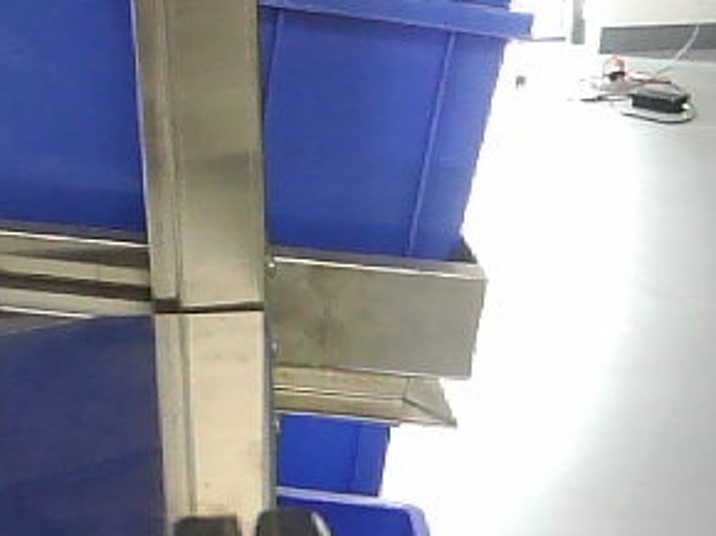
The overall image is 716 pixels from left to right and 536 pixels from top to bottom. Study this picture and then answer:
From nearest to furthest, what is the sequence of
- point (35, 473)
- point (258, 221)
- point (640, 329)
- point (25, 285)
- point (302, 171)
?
point (35, 473) → point (258, 221) → point (25, 285) → point (302, 171) → point (640, 329)

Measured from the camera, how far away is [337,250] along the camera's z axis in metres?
0.75

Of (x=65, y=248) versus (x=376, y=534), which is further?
(x=376, y=534)

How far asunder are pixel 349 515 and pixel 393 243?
58.2cm

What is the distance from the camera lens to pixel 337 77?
71.5 centimetres

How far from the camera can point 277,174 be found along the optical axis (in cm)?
73.3

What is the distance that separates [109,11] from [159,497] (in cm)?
32.5

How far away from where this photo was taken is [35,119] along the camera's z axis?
0.70 meters

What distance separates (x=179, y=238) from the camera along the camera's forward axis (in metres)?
0.64

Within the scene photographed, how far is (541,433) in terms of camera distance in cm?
239.0

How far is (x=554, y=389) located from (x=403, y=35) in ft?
6.35

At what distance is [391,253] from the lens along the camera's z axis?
758mm

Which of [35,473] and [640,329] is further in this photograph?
[640,329]

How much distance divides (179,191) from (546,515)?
5.304 ft

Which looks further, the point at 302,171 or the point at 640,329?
the point at 640,329

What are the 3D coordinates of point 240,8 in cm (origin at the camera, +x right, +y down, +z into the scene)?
(-5.8, -12.7, 59.7)

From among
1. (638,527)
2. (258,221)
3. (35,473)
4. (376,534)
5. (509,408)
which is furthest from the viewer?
(509,408)

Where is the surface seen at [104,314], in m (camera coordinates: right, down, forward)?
(-0.139, 0.026, 0.660)

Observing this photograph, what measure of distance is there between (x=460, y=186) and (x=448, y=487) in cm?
151.8

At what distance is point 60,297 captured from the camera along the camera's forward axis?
67.4cm

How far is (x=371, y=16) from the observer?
69.1cm

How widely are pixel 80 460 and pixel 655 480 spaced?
73.66 inches

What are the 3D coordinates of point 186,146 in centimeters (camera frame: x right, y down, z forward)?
(-8.8, -6.2, 62.1)
